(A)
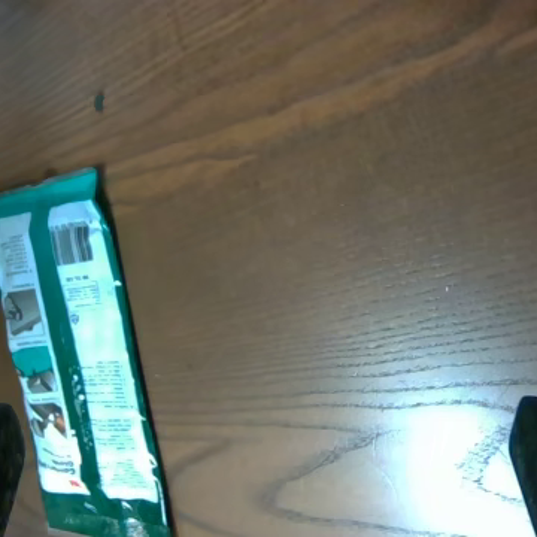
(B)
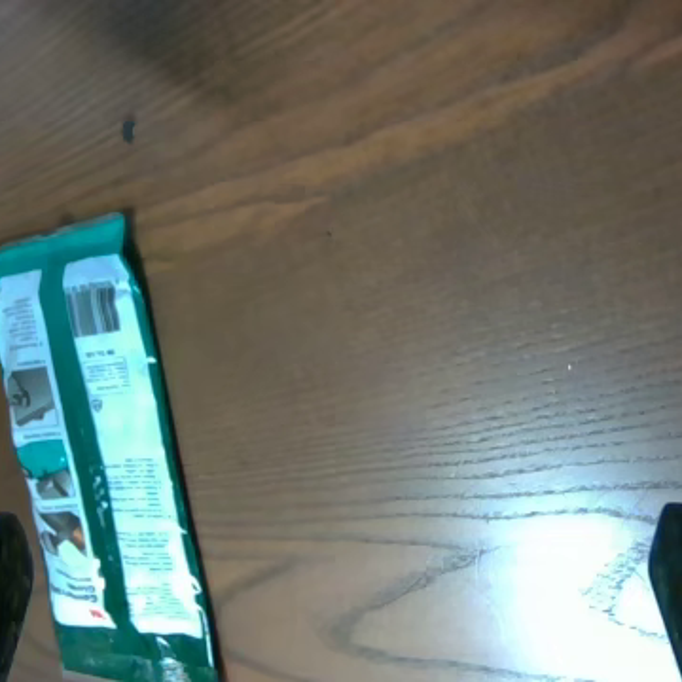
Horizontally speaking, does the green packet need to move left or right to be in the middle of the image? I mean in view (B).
right

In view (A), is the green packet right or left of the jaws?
left

